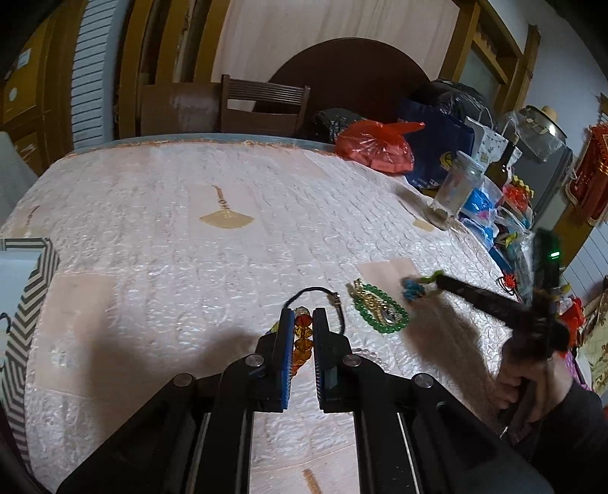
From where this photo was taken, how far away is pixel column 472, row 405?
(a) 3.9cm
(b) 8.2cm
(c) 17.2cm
(c) 17.2cm
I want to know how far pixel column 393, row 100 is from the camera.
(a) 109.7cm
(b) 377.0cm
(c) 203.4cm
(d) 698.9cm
(a) 109.7cm
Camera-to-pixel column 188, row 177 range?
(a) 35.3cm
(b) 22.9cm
(a) 35.3cm
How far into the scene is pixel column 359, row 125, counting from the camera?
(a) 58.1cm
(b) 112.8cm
(a) 58.1cm
